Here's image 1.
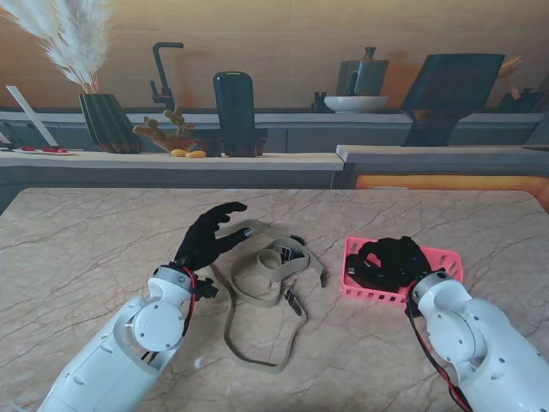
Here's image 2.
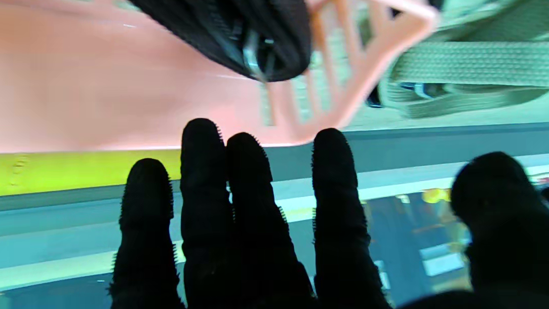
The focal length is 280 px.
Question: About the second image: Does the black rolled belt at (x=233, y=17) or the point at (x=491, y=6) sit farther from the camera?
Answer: The point at (x=491, y=6)

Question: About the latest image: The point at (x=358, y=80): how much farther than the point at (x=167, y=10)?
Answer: 0.042 m

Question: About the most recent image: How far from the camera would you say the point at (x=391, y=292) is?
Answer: 0.454 m

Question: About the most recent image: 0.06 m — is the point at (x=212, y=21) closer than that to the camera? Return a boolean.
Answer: False

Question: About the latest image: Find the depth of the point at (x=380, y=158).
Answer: 0.552 m

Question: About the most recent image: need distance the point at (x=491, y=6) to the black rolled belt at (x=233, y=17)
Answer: 0.201 m

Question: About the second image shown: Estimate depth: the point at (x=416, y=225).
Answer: 0.514 m

